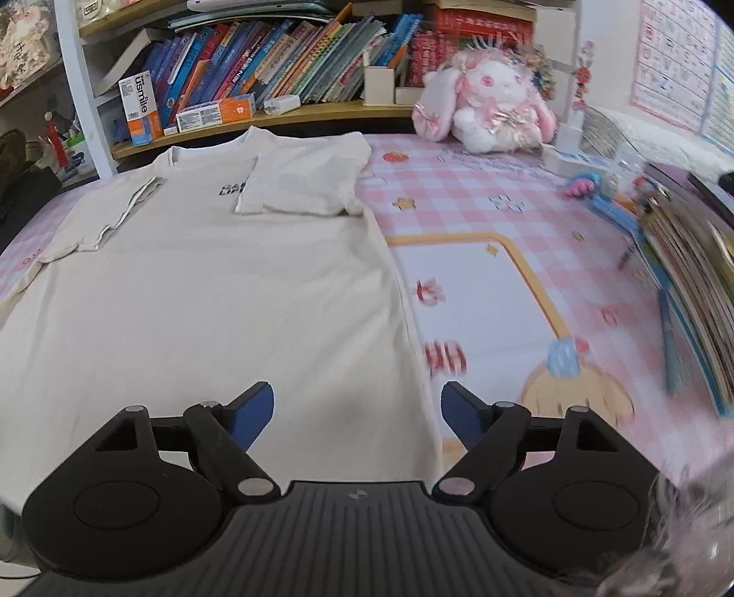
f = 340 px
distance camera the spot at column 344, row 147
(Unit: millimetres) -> About 475 mm from the camera.
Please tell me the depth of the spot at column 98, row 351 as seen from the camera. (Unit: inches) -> It's roughly 9.8 in from the lens.
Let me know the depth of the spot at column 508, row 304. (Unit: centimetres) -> The camera is 26.8 cm from the spot at column 508, row 304.
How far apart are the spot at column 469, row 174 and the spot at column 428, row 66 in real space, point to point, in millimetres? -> Estimated: 266 mm.
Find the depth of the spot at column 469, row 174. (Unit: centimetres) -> The spot at column 469, row 174 sits about 41.7 cm away.
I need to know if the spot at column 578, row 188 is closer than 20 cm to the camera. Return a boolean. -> false
